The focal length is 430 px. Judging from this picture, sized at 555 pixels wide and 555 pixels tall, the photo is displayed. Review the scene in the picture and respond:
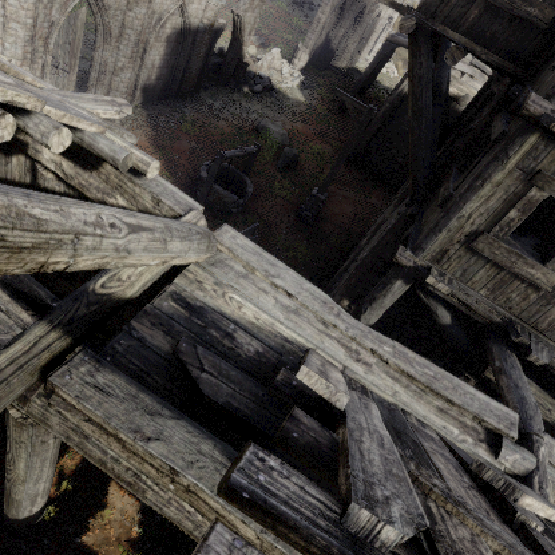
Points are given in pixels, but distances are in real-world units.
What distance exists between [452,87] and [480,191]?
14921 mm

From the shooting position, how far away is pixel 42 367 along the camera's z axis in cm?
347

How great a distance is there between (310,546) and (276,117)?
71.0 feet

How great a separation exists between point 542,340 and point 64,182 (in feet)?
25.4

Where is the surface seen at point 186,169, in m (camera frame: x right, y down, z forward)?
(-3.33, -3.98, 15.47)

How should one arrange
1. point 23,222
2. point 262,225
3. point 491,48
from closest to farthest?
point 23,222 < point 491,48 < point 262,225

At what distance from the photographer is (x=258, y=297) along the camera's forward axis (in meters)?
4.99

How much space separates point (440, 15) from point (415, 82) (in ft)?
3.74

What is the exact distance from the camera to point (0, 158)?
630cm

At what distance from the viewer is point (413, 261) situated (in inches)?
284

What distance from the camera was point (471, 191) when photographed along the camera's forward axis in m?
6.42

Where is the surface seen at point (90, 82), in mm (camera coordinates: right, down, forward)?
(-6484, -6777, 14535)

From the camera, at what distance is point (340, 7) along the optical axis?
26.5 metres

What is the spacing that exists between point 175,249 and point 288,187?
46.8ft

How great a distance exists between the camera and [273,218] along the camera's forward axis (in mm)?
15825

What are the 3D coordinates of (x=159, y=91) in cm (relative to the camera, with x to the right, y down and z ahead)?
(-498, -787, 1775)

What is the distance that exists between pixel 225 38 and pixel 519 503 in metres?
31.6

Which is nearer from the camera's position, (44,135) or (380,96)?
(44,135)

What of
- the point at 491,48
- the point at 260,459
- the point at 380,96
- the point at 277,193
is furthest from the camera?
the point at 380,96

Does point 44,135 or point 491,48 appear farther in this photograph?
point 491,48

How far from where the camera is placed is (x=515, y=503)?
3.03 meters

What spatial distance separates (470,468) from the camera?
355 centimetres

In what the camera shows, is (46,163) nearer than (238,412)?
No
